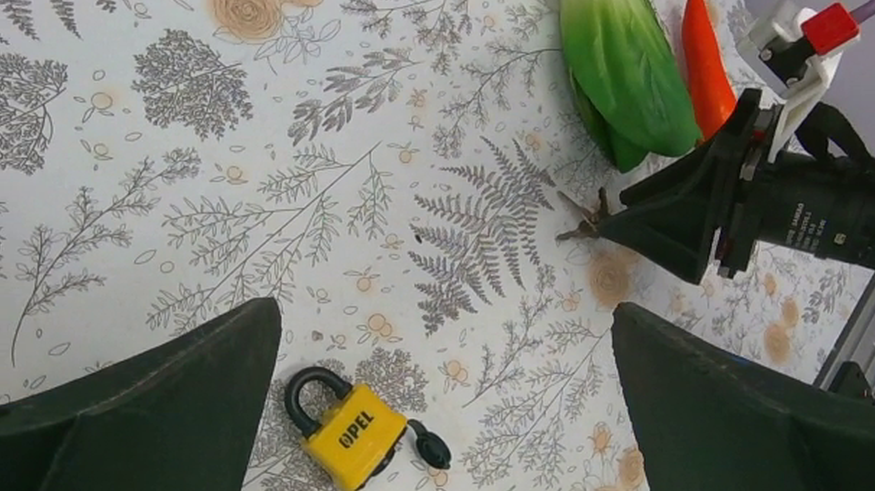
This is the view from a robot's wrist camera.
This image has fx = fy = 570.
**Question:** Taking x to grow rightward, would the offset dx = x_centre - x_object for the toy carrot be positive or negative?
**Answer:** negative

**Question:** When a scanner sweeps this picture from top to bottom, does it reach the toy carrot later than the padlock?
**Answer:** no

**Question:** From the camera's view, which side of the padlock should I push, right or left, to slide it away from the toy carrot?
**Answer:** right

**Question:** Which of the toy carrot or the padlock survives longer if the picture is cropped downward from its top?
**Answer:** the padlock

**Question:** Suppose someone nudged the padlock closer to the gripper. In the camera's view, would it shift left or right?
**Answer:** right

